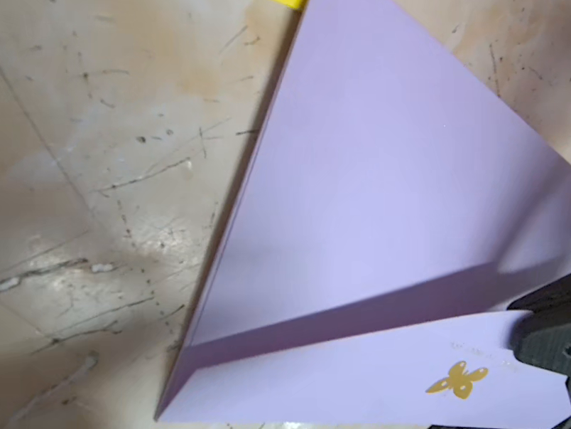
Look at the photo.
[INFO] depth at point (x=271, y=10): 10 centimeters.
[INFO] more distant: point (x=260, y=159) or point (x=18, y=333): Point (x=260, y=159).
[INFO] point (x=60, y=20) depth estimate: 8 centimeters.
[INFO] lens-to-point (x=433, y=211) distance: 17 centimeters.
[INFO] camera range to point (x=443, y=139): 17 centimeters.
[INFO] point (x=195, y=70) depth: 9 centimeters.
